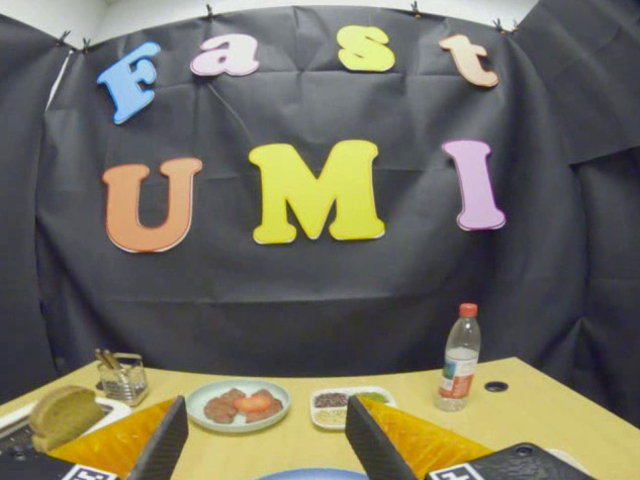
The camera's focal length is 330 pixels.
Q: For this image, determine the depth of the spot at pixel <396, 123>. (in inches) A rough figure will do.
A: 36 inches
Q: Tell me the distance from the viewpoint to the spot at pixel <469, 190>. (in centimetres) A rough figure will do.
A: 90 centimetres
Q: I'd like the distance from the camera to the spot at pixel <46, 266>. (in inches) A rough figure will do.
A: 30 inches
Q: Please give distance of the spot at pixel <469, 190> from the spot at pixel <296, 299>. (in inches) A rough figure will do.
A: 25 inches
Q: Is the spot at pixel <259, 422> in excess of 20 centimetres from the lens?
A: yep
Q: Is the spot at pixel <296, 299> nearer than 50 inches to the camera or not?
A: yep
